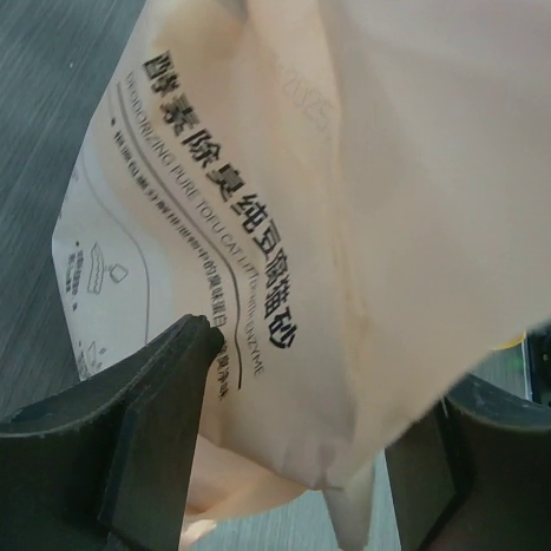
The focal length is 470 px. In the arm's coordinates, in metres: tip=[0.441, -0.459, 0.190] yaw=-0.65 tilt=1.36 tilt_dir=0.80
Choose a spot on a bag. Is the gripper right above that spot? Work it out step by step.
Bag: pixel (275, 202)
Where the gripper would land: (146, 404)
Offset right in the picture ~ -0.020 m, after correcting for the viewing angle (in raw pixels, the point is right of the landing spot)
Offset up in the picture ~ 0.025 m
Picture right, in the arm's axes = (cos(yaw), sin(yaw)) = (cos(-0.65), sin(-0.65)) = (0.796, -0.605)
Picture up, in the arm's axes = (-sin(yaw), cos(yaw)) = (0.605, 0.796)
Move = offset right * picture right + offset up * picture up = -0.020 * (0.796, -0.605) + 0.025 * (0.605, 0.796) = (-0.001, 0.032) m
Goal = tip + move = (0.441, -0.459) + (-0.001, 0.032) = (0.440, -0.427) m
Distance to move = sqrt((-0.001)**2 + 0.032**2) = 0.032 m
Lined up (within 0.02 m)? 0.032 >= 0.02, so no
